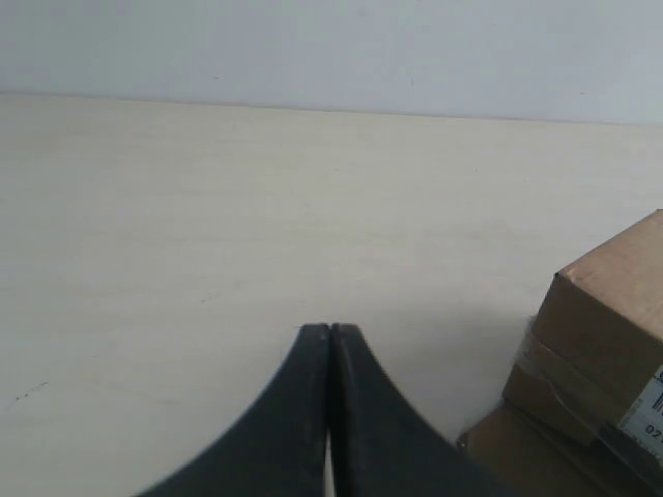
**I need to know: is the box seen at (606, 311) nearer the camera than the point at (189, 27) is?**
yes

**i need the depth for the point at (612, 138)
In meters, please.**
around 0.724 m

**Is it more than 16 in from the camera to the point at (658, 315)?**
no

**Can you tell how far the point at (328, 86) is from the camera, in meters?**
around 0.678 m

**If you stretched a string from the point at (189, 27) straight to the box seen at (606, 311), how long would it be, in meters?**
around 0.541 m

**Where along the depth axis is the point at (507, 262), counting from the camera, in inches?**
around 17.8 in

